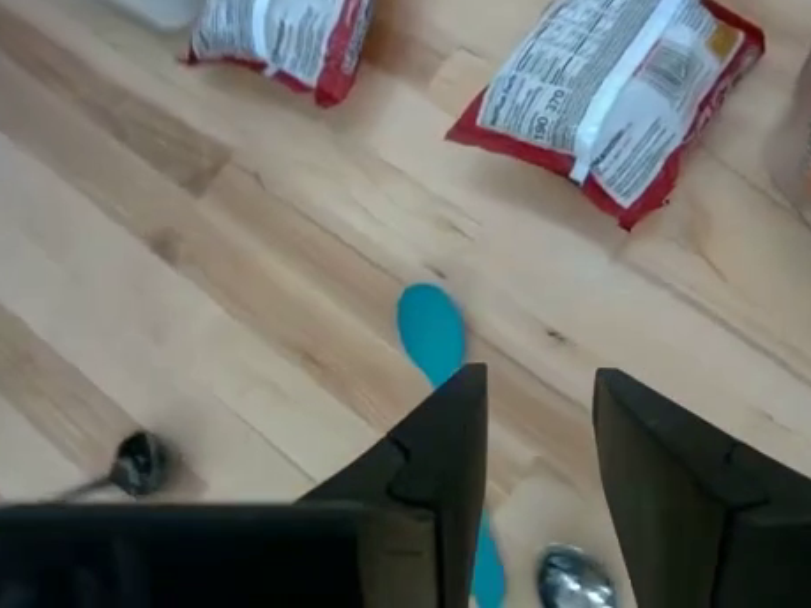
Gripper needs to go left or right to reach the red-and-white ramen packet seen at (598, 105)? Right.
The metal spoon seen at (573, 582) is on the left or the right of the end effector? Right.
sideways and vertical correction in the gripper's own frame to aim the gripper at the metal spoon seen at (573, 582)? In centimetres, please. Right by 3.2 cm / down by 18.6 cm.
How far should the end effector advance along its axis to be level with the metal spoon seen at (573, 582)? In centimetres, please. About 12.6 cm.
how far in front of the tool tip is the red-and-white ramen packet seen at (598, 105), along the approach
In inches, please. About 7.3 in.
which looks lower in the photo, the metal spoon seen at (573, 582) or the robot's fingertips The metal spoon seen at (573, 582).
